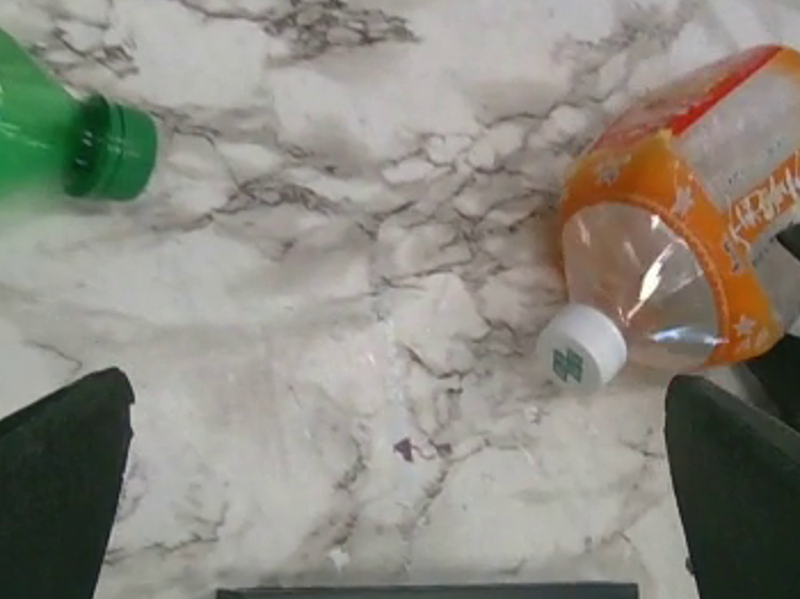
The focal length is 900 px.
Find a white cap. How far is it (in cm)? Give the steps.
Location: (579, 348)
Edge pixels: (554, 321), (611, 378)
Apparent size = √((611 - 554)² + (378 - 321)²) = 81 px
True size ≈ 2.9 cm
Depth = focal length · true size / apparent size = 900 · 2.9 / 81 = 32.2 cm
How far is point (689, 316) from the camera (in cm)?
33.5
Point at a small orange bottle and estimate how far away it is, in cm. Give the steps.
Location: (737, 154)
Edge pixels: (640, 103), (743, 360)
Apparent size = √((743 - 640)² + (360 - 103)²) = 277 px
True size ≈ 11.4 cm
Depth = focal length · true size / apparent size = 900 · 11.4 / 277 = 37.0 cm
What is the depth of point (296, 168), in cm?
33.2
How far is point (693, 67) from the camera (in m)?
0.474
